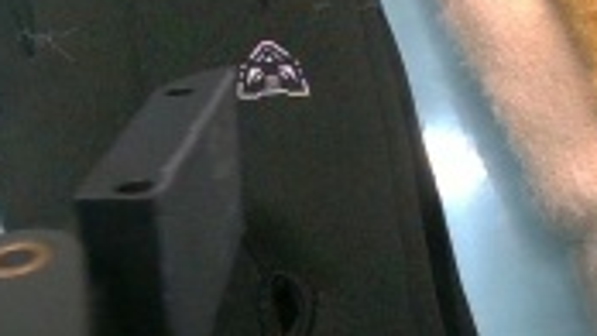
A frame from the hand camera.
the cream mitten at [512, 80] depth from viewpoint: 14.4cm
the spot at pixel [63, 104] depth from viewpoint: 15.8cm
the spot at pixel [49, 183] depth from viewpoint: 15.8cm
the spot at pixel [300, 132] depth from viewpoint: 15.1cm
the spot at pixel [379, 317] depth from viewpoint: 14.4cm
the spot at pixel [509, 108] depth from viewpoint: 14.6cm
